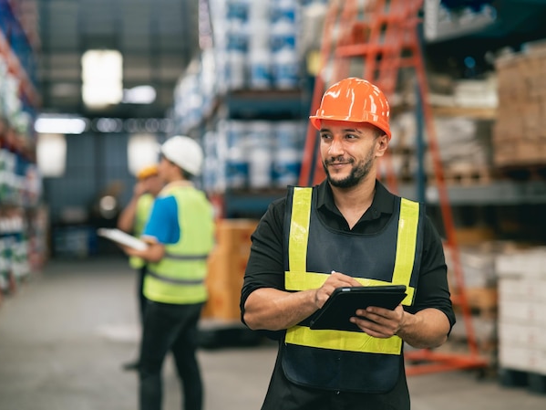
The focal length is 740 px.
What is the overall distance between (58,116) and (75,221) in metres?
3.81

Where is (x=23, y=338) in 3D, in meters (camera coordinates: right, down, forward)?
(-2.82, 1.50, 8.33)

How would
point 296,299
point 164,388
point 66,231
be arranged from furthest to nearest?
point 66,231
point 164,388
point 296,299

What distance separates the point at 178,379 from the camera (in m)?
6.28

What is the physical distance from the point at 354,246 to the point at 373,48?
4.55m

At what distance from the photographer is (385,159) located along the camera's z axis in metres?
6.91

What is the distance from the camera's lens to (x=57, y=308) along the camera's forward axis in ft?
35.6

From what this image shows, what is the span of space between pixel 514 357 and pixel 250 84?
4042mm

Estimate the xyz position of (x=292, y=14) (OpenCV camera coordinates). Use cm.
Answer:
(21, -213, 823)

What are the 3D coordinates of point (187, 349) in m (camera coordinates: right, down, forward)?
(-0.49, 0.83, 4.23)

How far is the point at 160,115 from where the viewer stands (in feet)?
81.2

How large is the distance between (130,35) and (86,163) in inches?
191

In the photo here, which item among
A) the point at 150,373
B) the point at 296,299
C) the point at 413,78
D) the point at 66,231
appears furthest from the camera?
the point at 66,231

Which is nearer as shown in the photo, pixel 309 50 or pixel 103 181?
pixel 309 50

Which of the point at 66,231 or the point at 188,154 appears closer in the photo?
the point at 188,154

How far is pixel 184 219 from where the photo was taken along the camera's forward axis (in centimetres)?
425

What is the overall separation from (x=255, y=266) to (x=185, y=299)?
201 centimetres

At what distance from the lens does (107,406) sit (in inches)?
211

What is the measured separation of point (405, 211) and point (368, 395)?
57 cm

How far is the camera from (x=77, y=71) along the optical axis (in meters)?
23.6

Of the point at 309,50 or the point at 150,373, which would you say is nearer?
the point at 150,373

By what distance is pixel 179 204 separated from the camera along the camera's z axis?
4213 millimetres

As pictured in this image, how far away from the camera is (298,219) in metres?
2.24
